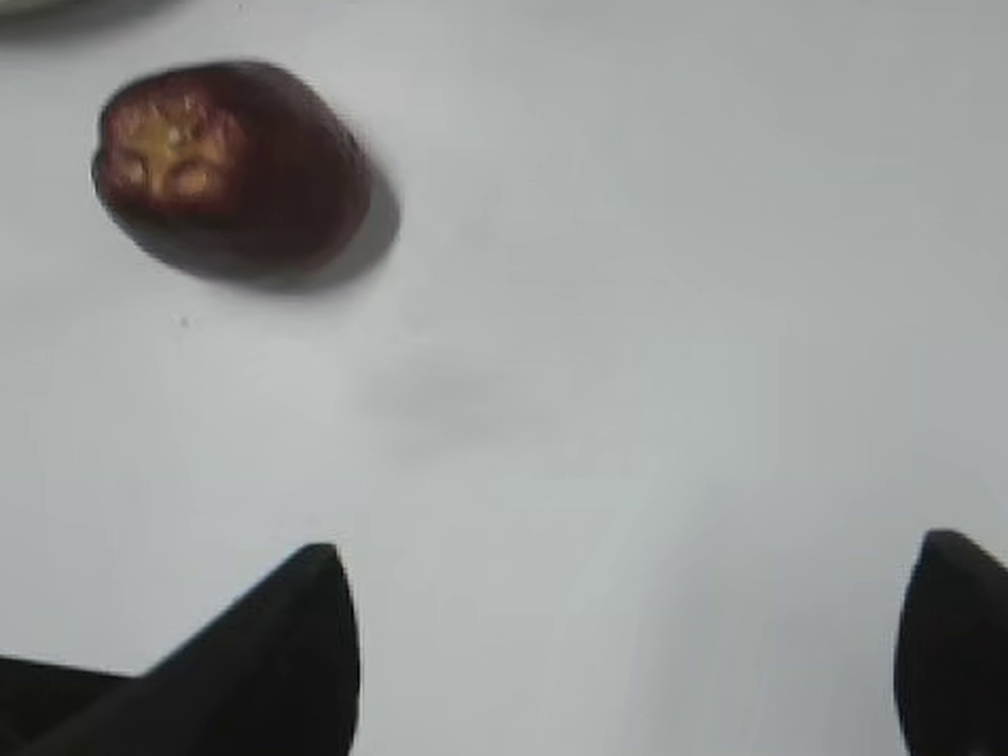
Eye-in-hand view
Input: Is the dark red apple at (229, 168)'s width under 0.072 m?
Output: Yes.
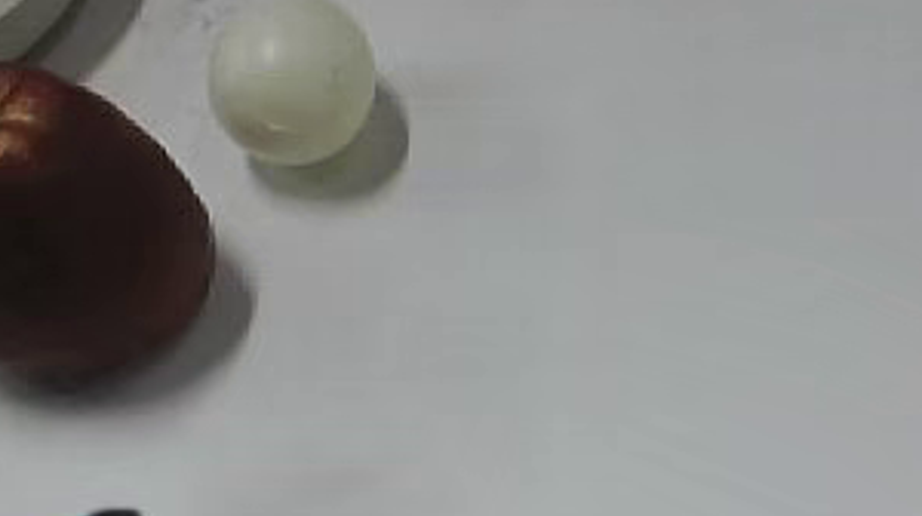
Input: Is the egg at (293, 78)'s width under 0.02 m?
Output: No.
